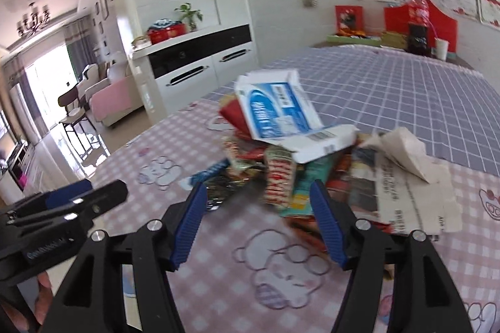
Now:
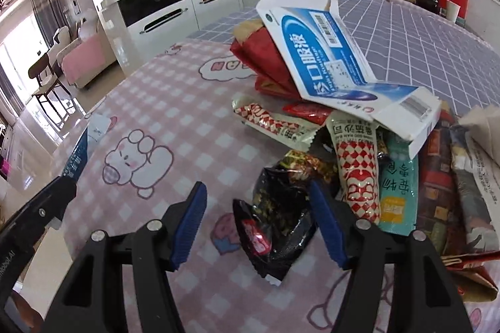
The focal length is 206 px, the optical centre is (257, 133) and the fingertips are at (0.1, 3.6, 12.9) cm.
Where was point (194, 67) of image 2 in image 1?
[203, 121]
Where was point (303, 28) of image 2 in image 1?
[263, 97]
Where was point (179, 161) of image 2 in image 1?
[184, 173]
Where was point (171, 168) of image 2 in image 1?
[180, 176]
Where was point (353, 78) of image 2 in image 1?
[298, 126]
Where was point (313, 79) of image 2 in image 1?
[263, 128]
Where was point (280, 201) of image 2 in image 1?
[227, 195]
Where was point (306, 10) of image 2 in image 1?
[268, 84]
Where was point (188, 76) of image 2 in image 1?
[198, 126]
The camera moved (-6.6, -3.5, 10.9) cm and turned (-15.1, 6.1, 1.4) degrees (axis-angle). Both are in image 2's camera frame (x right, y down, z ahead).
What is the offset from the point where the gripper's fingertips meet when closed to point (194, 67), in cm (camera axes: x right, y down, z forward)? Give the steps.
In image 1: (203, 121)
Lens distortion: too large to triangulate
Depth: about 25.2 cm
Right of the camera: about -8.2 cm
Down from the camera: about -8.6 cm
Offset = (right, down, depth) - fingertips = (-8.2, -8.6, 25.2) - (0.1, 3.6, 12.9) = (-8.3, -12.2, 12.3) cm
Would closing now pinch that exact spot? no
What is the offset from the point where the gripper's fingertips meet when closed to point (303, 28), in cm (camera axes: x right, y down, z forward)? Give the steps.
In image 1: (263, 97)
Lens distortion: too large to triangulate
Depth: about 16.9 cm
Right of the camera: about 4.2 cm
Down from the camera: about -9.7 cm
Offset = (right, down, depth) - fingertips = (4.2, -9.7, 16.9) - (0.1, 3.6, 12.9) = (4.1, -13.3, 4.0) cm
Would closing now pinch that exact spot? no
